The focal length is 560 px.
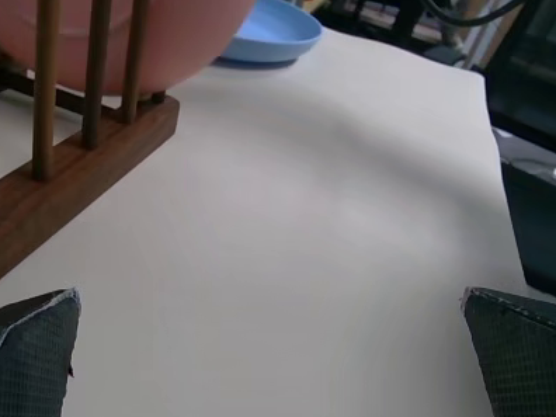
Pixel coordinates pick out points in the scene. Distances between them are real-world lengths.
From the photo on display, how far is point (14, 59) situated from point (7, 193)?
0.13m

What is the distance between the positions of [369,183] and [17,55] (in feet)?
0.69

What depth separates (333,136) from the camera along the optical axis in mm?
384

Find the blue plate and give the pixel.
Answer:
[266, 31]

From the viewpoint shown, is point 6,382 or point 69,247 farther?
point 69,247

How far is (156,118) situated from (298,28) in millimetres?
310

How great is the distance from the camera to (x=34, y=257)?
197mm

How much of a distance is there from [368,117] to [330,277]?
22.5 centimetres

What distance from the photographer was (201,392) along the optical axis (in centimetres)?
16.8

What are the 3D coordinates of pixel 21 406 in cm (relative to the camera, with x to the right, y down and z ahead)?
(-3.5, 2.7, 7.0)

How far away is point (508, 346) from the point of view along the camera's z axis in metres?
0.09

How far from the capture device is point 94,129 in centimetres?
23.7

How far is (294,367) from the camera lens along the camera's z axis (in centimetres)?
19.1

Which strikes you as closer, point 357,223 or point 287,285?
point 287,285

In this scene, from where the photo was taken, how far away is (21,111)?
0.956 ft

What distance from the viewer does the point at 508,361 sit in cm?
8.9

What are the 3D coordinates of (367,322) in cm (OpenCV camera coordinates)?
(3.6, 4.6, 22.5)

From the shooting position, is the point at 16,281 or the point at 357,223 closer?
the point at 16,281
